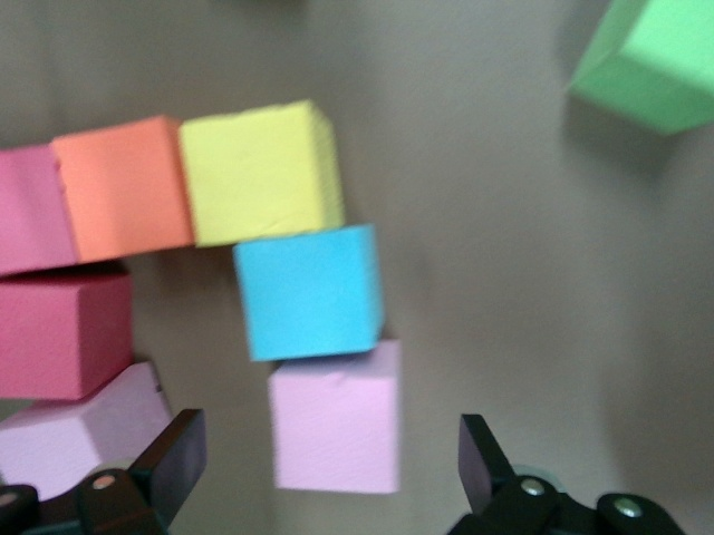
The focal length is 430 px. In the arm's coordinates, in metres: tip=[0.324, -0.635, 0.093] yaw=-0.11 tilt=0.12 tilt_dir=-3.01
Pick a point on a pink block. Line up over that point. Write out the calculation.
Pink block: pixel (333, 404)
Spot straight below the gripper: (347, 397)
Error right in the image ≈ -0.007 m
Error up in the image ≈ -0.004 m
Image right, in the arm's axes = (cos(yaw), sin(yaw)) = (cos(-0.11), sin(-0.11)) = (0.994, -0.110)
Image up, in the arm's axes = (-sin(yaw), cos(yaw)) = (0.110, 0.994)
Move = error right · image right + error up · image up = -0.007 · (0.994, -0.110) + (-0.004) · (0.110, 0.994) = (-0.007, -0.003) m
Goal = tip + move = (0.324, -0.635) + (-0.007, -0.003) = (0.317, -0.638) m
Distance to move = √((-0.007)² + (-0.003)²) = 0.008 m
Lined up already (within 0.02 m)? 0.008 < 0.02, so yes
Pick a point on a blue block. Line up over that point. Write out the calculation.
Blue block: pixel (310, 287)
Spot straight below the gripper: (347, 397)
Error right in the image ≈ -0.017 m
Error up in the image ≈ 0.050 m
Image right, in the arm's axes = (cos(yaw), sin(yaw)) = (cos(-0.11), sin(-0.11)) = (0.994, -0.110)
Image up, in the arm's axes = (-sin(yaw), cos(yaw)) = (0.110, 0.994)
Move = error right · image right + error up · image up = -0.017 · (0.994, -0.110) + 0.050 · (0.110, 0.994) = (-0.011, 0.052) m
Goal = tip + move = (0.324, -0.635) + (-0.011, 0.052) = (0.313, -0.583) m
Distance to move = √((-0.011)² + 0.052²) = 0.053 m
Lined up already (within 0.02 m)? 0.053 ≥ 0.02, so no
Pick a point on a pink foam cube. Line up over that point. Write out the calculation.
Pink foam cube: pixel (36, 229)
Spot straight below the gripper: (347, 397)
Error right in the image ≈ -0.157 m
Error up in the image ≈ 0.081 m
Image right, in the arm's axes = (cos(yaw), sin(yaw)) = (cos(-0.11), sin(-0.11)) = (0.994, -0.110)
Image up, in the arm's axes = (-sin(yaw), cos(yaw)) = (0.110, 0.994)
Move = error right · image right + error up · image up = -0.157 · (0.994, -0.110) + 0.081 · (0.110, 0.994) = (-0.147, 0.098) m
Goal = tip + move = (0.324, -0.635) + (-0.147, 0.098) = (0.177, -0.537) m
Distance to move = √((-0.147)² + 0.098²) = 0.177 m
Lined up already (within 0.02 m)? 0.177 ≥ 0.02, so no
